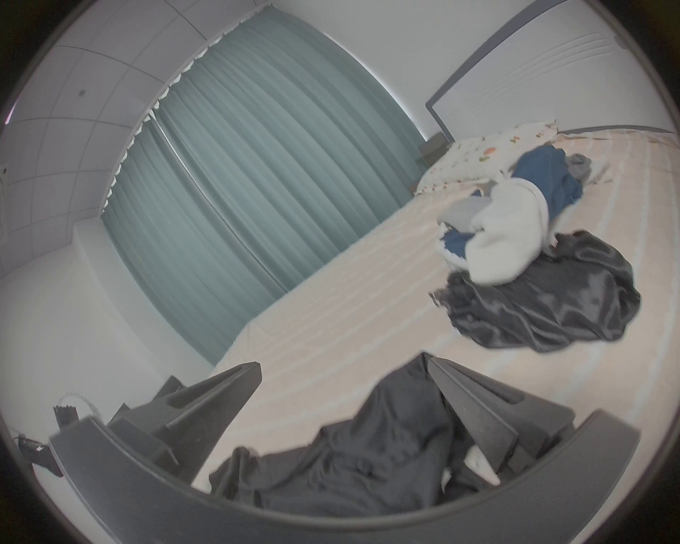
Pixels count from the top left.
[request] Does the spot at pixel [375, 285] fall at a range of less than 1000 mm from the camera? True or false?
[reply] True
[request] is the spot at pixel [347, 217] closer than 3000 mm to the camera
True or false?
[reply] True
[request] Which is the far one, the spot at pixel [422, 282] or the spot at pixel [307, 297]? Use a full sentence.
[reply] Checking the spot at pixel [422, 282] against the spot at pixel [307, 297], the farther from the camera turns out to be the spot at pixel [307, 297].
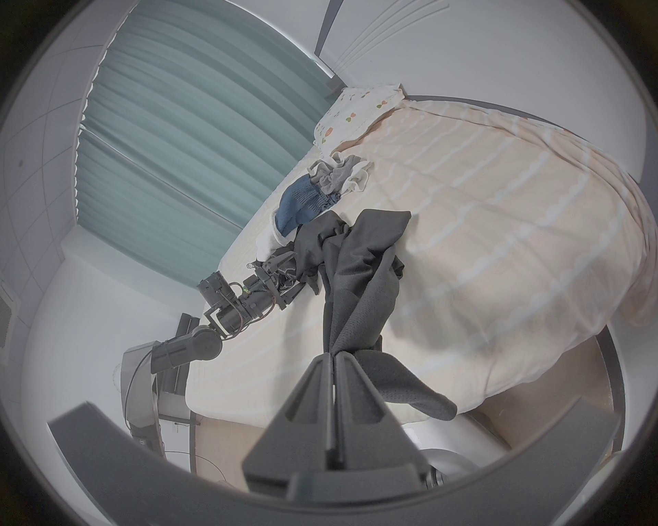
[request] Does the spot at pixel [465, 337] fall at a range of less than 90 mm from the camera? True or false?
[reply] False
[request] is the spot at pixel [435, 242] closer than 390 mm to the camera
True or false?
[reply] True
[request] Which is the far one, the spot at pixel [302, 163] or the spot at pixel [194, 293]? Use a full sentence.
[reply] Checking the spot at pixel [302, 163] against the spot at pixel [194, 293], the farther from the camera turns out to be the spot at pixel [194, 293].
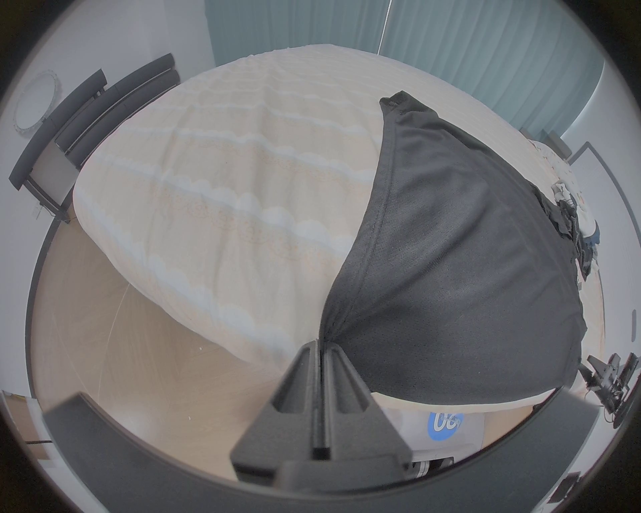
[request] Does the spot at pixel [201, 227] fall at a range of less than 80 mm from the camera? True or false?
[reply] False
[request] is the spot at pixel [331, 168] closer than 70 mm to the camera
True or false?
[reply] False
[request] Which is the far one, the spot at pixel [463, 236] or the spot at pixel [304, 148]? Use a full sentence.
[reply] Checking the spot at pixel [463, 236] against the spot at pixel [304, 148], the farther from the camera turns out to be the spot at pixel [304, 148].
